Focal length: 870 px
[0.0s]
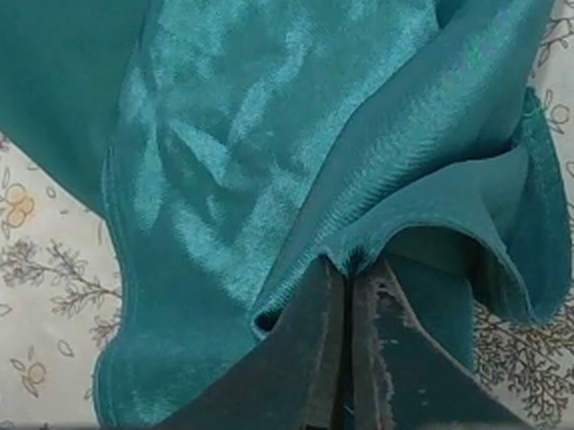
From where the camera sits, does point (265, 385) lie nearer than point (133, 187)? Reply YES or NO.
YES
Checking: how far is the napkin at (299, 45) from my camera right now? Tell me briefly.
Somewhere near 29.5cm.
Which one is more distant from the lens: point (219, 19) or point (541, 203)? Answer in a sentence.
That's point (219, 19).
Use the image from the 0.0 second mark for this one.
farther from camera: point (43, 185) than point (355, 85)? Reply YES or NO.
YES
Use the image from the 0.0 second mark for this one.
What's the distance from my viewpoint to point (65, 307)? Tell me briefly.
Approximately 32.3cm.
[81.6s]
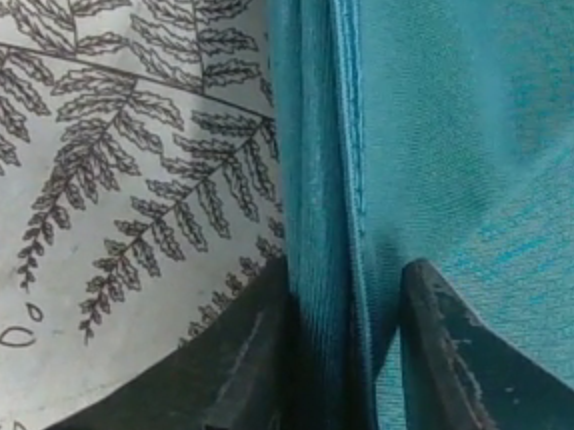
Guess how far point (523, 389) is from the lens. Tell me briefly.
Looks like 8.8cm.
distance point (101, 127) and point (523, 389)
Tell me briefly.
Around 7.7cm, point to point.
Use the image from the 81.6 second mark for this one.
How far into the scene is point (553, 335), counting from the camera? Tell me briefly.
18.5cm from the camera.
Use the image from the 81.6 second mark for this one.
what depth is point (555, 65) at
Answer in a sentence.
That's 17.6cm.
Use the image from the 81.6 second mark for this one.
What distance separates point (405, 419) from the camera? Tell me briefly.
Roughly 16.3cm.
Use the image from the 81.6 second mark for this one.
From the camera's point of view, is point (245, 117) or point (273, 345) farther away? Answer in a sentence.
It would be point (245, 117).
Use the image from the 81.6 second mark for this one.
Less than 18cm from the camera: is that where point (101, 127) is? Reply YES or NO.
YES
